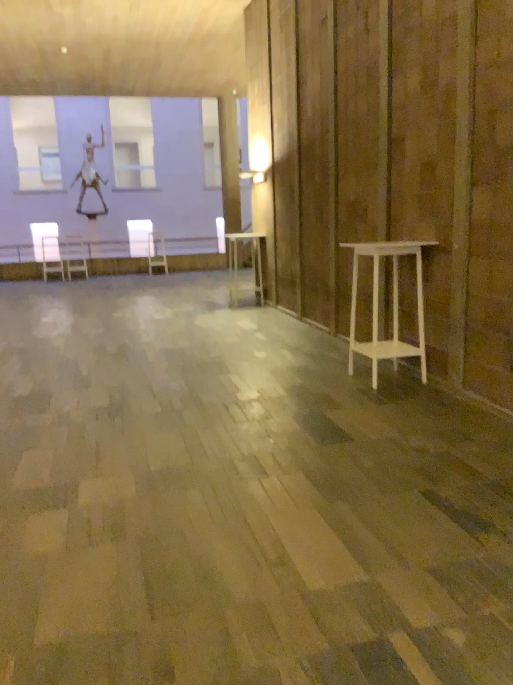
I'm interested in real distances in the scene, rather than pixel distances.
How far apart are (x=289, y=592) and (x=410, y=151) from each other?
3.77 m

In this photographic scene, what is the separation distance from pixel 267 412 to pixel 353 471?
1.11 metres

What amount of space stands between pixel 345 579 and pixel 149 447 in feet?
5.64

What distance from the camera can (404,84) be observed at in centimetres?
474

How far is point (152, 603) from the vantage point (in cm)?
218

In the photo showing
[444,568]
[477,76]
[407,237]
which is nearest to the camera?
[444,568]

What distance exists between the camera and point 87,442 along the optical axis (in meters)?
3.77

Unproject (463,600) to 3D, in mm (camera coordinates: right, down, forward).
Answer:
(767, 955, 2147)

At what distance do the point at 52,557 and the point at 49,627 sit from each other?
461mm

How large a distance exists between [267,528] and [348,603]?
61 centimetres

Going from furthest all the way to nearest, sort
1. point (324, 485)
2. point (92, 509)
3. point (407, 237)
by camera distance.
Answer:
point (407, 237), point (324, 485), point (92, 509)

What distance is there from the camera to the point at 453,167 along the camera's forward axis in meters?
4.31

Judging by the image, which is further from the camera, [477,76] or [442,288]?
[442,288]

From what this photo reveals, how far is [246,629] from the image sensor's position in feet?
6.64

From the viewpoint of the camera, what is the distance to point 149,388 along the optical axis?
4859mm

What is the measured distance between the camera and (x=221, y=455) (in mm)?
3488

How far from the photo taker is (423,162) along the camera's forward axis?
15.2 feet

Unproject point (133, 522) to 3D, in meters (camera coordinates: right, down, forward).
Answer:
(-0.59, 0.86, 2.75)

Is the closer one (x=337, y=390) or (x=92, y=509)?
(x=92, y=509)

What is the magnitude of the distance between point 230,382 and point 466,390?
1.91 metres

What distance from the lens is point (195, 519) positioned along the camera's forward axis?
2.76m

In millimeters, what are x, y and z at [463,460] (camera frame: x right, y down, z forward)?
(1192, 680, 3325)

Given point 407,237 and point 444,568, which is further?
point 407,237
